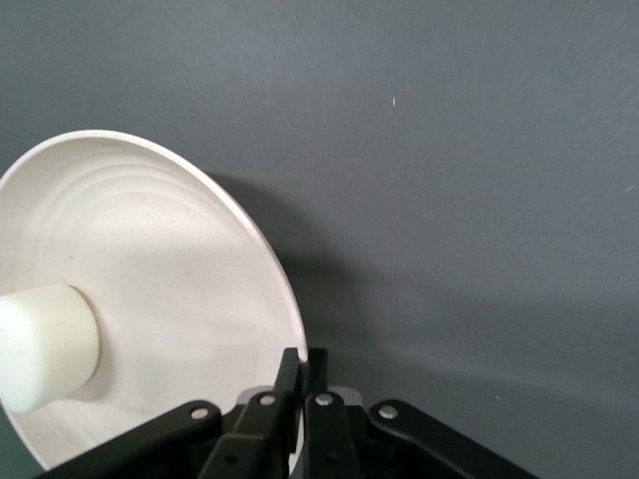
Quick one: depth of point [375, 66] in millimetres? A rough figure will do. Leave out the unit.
182
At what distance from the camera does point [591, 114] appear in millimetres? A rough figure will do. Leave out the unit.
166
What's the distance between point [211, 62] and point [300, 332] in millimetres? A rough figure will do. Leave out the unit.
144
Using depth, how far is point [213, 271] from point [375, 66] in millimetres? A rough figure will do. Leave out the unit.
122
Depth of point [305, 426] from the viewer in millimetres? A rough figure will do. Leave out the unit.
108
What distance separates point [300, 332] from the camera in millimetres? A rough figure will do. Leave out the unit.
152
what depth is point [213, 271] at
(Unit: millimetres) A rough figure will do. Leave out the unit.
175
